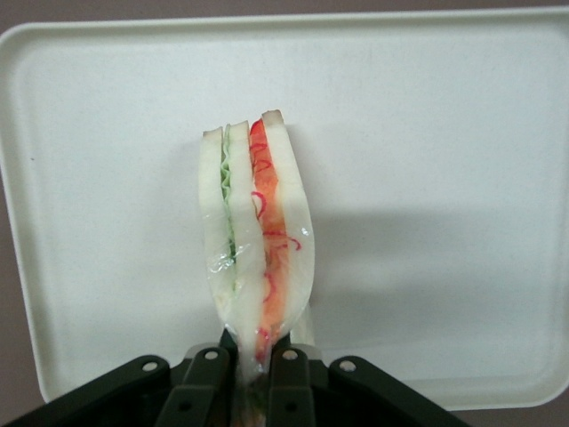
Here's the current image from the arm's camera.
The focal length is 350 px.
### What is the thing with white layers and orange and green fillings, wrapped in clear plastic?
It looks like a wrapped sandwich.

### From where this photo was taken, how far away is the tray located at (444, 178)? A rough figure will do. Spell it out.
two hundred thirty-one millimetres

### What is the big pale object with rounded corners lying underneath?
A white tray lies beneath the gripper and the item it holds.

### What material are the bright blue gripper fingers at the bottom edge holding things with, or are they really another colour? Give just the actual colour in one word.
Black

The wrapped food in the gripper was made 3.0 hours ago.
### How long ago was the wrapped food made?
It was made 3.0 hours ago.

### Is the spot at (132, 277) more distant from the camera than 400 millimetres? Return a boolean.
false

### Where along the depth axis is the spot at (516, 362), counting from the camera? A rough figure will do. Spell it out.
two hundred fifty-four millimetres

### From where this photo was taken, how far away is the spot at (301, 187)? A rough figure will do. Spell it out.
one hundred seventy-one millimetres

